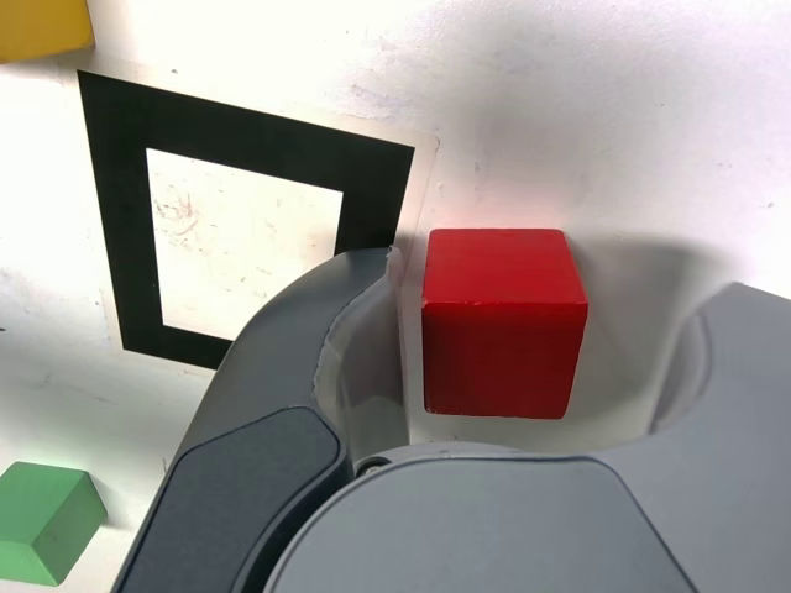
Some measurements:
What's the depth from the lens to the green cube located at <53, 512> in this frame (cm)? 22.9 cm
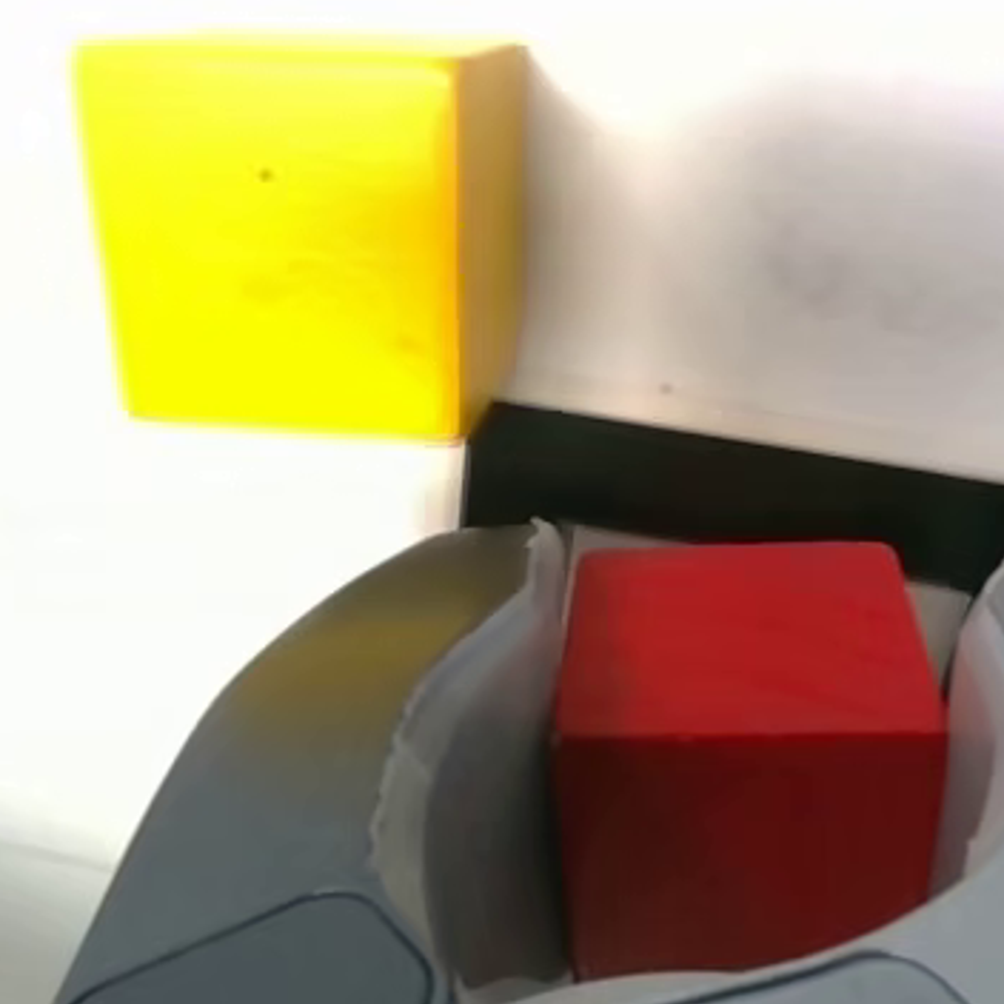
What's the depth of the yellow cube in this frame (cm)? 11.3 cm
